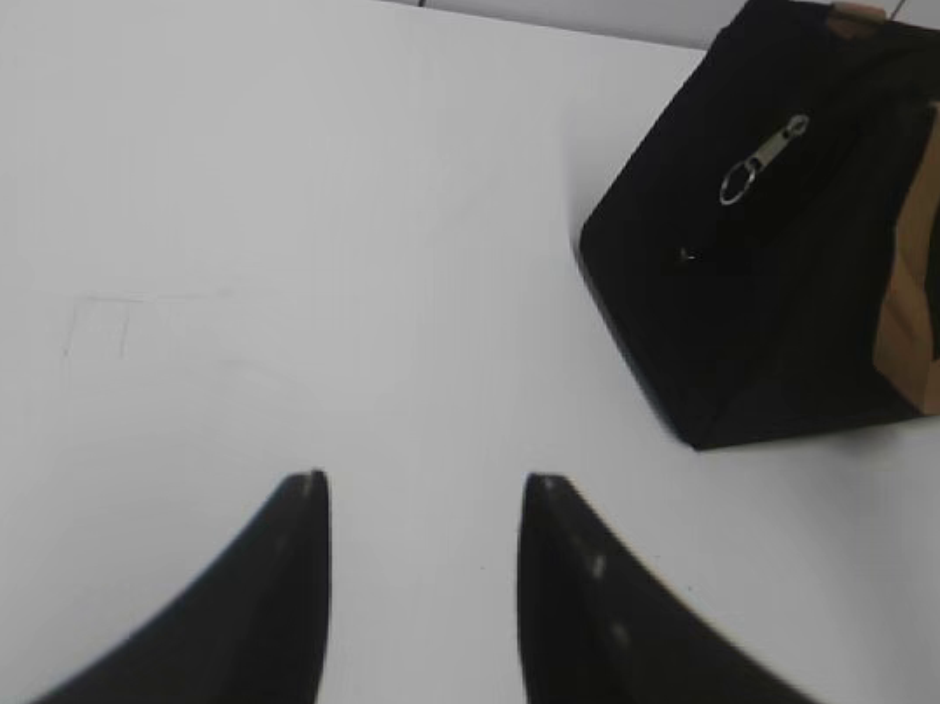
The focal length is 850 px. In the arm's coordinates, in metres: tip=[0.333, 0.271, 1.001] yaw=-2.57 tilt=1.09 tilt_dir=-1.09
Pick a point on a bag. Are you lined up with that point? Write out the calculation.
Bag: pixel (776, 245)
Where the gripper would land, going straight down: below the picture
Error right in the picture ≈ 0.174 m
Error up in the picture ≈ 0.209 m
Picture right, in the arm's axes = (cos(yaw), sin(yaw)) = (cos(-2.57), sin(-2.57)) = (-0.841, -0.541)
Picture up, in the arm's axes = (-sin(yaw), cos(yaw)) = (0.541, -0.841)
Move = error right * picture right + error up * picture up = 0.174 * (-0.841, -0.541) + 0.209 * (0.541, -0.841) = (-0.033, -0.270) m
Goal = tip + move = (0.333, 0.271) + (-0.033, -0.270) = (0.300, 0.001) m
Distance to move = sqrt((-0.033)^2 + (-0.270)^2) = 0.272 m
Lined up (within 0.02 m)? 0.272 >= 0.02, so no
